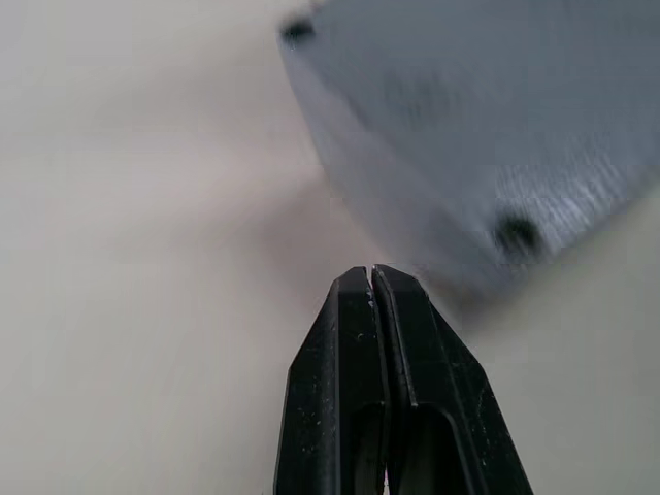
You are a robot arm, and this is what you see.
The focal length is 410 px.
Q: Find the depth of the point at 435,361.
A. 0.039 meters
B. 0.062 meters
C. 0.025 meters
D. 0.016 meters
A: B
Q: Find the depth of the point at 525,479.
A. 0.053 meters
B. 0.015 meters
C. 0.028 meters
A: A
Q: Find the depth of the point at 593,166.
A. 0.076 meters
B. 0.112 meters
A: A
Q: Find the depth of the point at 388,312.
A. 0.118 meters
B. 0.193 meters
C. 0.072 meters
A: C
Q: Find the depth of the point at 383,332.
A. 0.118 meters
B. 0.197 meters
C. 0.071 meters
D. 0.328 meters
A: C
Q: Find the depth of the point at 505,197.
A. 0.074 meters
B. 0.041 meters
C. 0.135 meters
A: A
